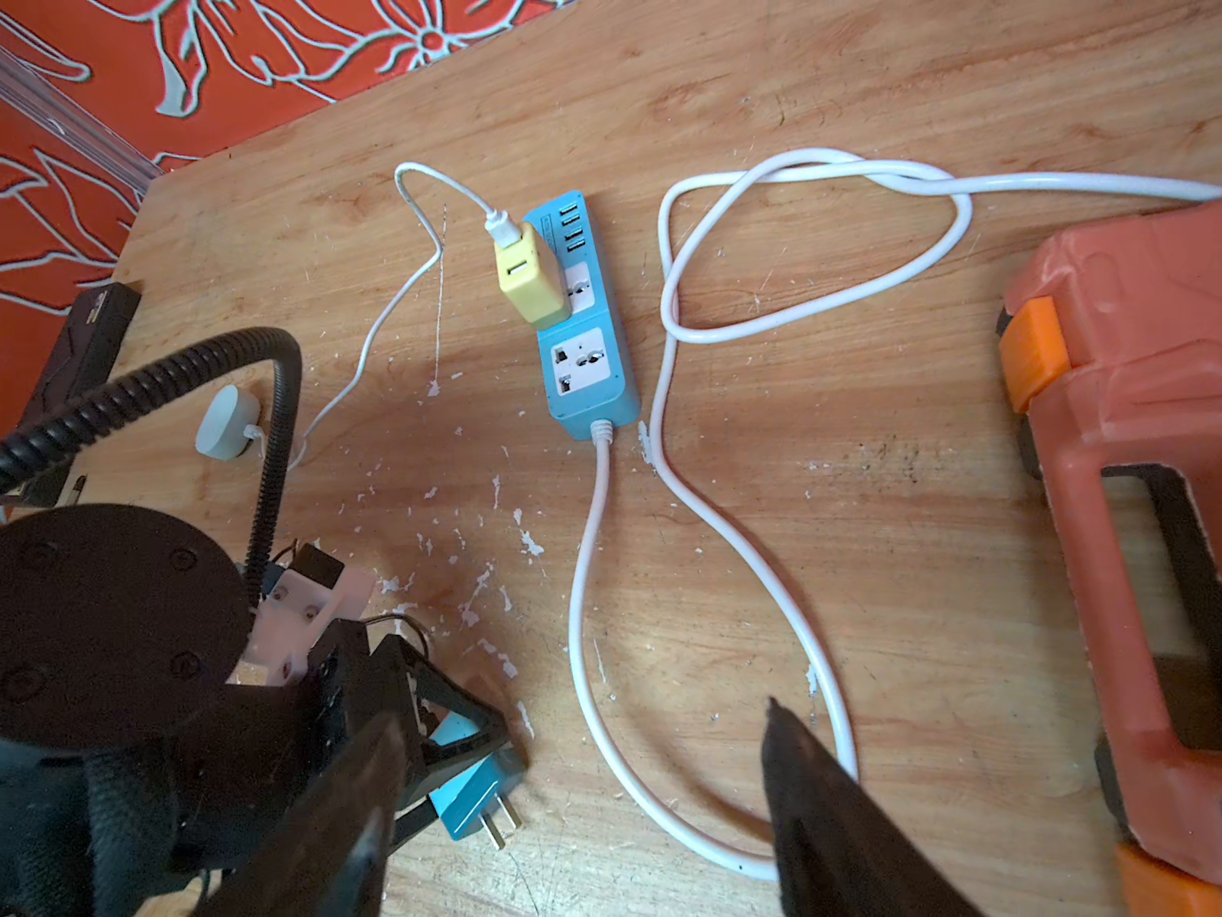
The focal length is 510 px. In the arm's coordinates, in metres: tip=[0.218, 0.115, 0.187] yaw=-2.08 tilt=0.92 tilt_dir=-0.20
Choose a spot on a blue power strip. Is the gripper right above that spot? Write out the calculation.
Blue power strip: pixel (583, 345)
Going straight down, the gripper lands at: (725, 701)
Offset right in the picture ≈ -0.062 m
Offset up in the picture ≈ 0.182 m
Picture right, in the arm's axes = (cos(yaw), sin(yaw)) = (cos(-2.08), sin(-2.08)) = (-0.487, -0.873)
Picture up, in the arm's axes = (-sin(yaw), cos(yaw)) = (0.873, -0.487)
Move = offset right · picture right + offset up · picture up = -0.062 · (-0.487, -0.873) + 0.182 · (0.873, -0.487) = (0.189, -0.035) m
New position = tip + move = (0.218, 0.115) + (0.189, -0.035) = (0.407, 0.080) m
Distance to move = √(0.189² + (-0.035)²) = 0.192 m
Lined up (within 0.02 m)? 0.192 ≥ 0.02, so no
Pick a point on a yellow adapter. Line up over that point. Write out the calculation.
Yellow adapter: pixel (527, 262)
Going straight down, the gripper lands at: (725, 701)
Offset right in the picture ≈ -0.077 m
Offset up in the picture ≈ 0.208 m
Picture right, in the arm's axes = (cos(yaw), sin(yaw)) = (cos(-2.08), sin(-2.08)) = (-0.487, -0.873)
Picture up, in the arm's axes = (-sin(yaw), cos(yaw)) = (0.873, -0.487)
Move = offset right · picture right + offset up · picture up = -0.077 · (-0.487, -0.873) + 0.208 · (0.873, -0.487) = (0.219, -0.034) m
New position = tip + move = (0.218, 0.115) + (0.219, -0.034) = (0.437, 0.081) m
Distance to move = √(0.219² + (-0.034)²) = 0.222 m
Lined up before moving (within 0.02 m)? 0.222 ≥ 0.02, so no
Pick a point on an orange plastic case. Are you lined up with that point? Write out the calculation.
Orange plastic case: pixel (1189, 300)
Going straight down, the gripper lands at: (725, 701)
Offset right in the picture ≈ 0.182 m
Offset up in the picture ≈ 0.127 m
Picture right, in the arm's axes = (cos(yaw), sin(yaw)) = (cos(-2.08), sin(-2.08)) = (-0.487, -0.873)
Picture up, in the arm's axes = (-sin(yaw), cos(yaw)) = (0.873, -0.487)
Move = offset right · picture right + offset up · picture up = 0.182 · (-0.487, -0.873) + 0.127 · (0.873, -0.487) = (0.022, -0.221) m
New position = tip + move = (0.218, 0.115) + (0.022, -0.221) = (0.240, -0.106) m
Distance to move = √(0.022² + (-0.221)²) = 0.222 m
Lined up (within 0.02 m)? 0.222 ≥ 0.02, so no
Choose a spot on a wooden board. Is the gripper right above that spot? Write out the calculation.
Wooden board: pixel (842, 425)
Going straight down, the gripper lands at: (725, 701)
Offset right in the picture ≈ 0.072 m
Offset up in the picture ≈ 0.124 m
Picture right, in the arm's axes = (cos(yaw), sin(yaw)) = (cos(-2.08), sin(-2.08)) = (-0.487, -0.873)
Picture up, in the arm's axes = (-sin(yaw), cos(yaw)) = (0.873, -0.487)
Move = offset right · picture right + offset up · picture up = 0.072 · (-0.487, -0.873) + 0.124 · (0.873, -0.487) = (0.073, -0.123) m
New position = tip + move = (0.218, 0.115) + (0.073, -0.123) = (0.291, -0.008) m
Distance to move = √(0.073² + (-0.123)²) = 0.143 m
Lined up (within 0.02 m)? 0.143 ≥ 0.02, so no
